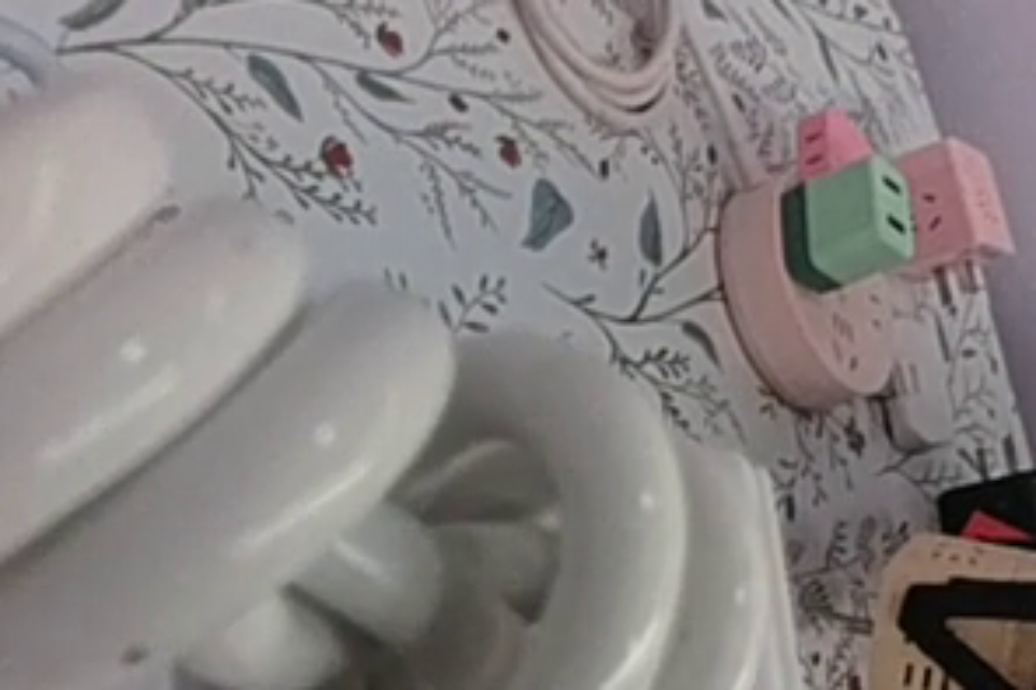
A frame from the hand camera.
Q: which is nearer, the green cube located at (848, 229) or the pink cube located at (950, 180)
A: the green cube
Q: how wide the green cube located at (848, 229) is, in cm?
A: 5.0 cm
